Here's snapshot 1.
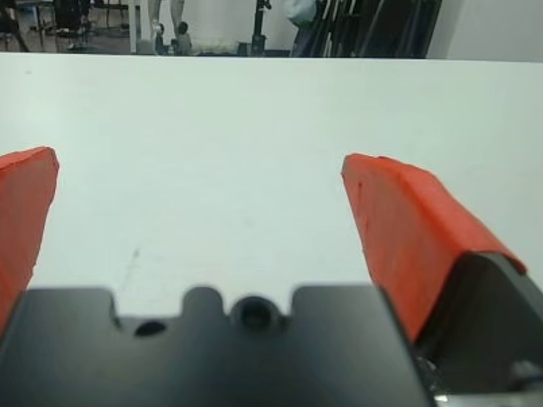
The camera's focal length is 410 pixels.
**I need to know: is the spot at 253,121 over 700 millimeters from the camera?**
no

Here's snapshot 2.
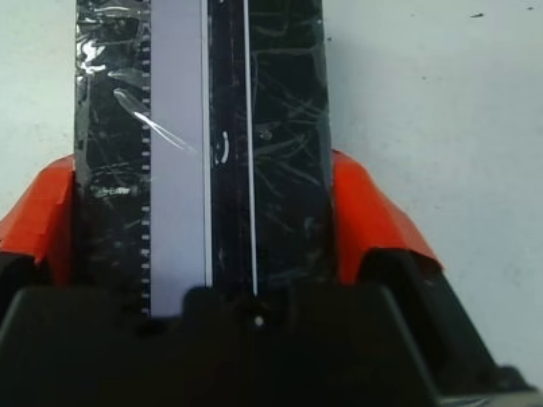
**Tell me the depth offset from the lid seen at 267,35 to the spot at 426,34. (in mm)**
40 millimeters

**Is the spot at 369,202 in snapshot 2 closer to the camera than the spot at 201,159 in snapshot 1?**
yes

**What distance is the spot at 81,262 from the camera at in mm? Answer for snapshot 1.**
207 millimeters

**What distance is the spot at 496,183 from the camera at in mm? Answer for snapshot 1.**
344 millimeters

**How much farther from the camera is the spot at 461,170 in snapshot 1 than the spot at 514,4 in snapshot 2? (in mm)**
209 millimeters

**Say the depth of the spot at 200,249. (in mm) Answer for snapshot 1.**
230 millimeters

